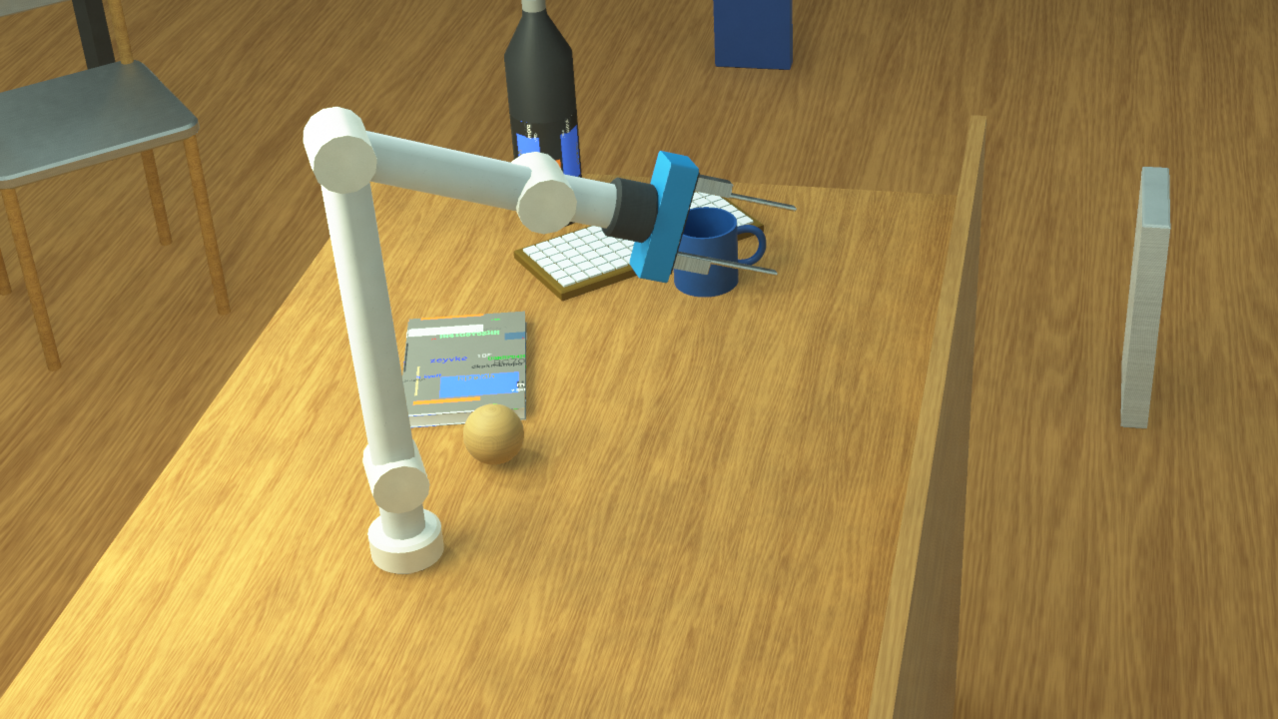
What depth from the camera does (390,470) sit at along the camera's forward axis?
185.7 cm

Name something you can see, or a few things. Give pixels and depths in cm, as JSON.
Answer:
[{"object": "ball", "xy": [493, 433], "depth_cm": 203.4}, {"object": "mug", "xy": [716, 243], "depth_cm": 231.0}]

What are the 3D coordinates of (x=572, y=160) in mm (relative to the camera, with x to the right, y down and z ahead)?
(-87, -261, 2480)

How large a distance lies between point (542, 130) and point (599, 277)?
0.21 meters

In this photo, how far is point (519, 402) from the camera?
7.041 ft

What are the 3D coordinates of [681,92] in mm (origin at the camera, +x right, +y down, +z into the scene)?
(112, -703, 4976)

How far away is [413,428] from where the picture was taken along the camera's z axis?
2.14m

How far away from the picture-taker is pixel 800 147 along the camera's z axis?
467.7cm

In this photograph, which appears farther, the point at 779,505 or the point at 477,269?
the point at 477,269

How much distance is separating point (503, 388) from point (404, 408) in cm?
33.2

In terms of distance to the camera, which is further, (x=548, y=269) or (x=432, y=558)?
(x=548, y=269)

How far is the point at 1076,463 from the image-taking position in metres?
3.54

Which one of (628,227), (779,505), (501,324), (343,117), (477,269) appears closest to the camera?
(343,117)

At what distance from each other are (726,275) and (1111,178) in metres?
2.37

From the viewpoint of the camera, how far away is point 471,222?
2.54m

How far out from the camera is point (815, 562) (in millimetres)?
1908

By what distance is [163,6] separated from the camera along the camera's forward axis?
5.66 m

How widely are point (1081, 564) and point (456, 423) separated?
5.031ft
